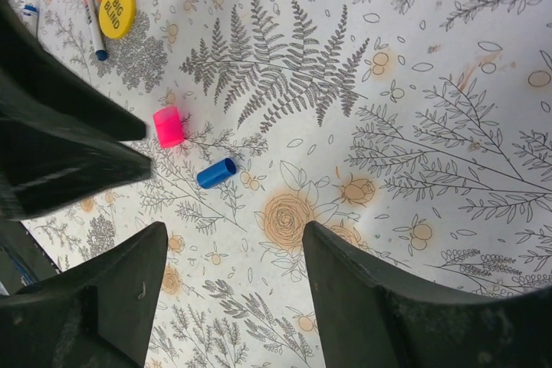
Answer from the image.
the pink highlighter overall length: 3 centimetres
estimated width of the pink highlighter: 2 centimetres
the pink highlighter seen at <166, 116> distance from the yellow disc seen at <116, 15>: 13 centimetres
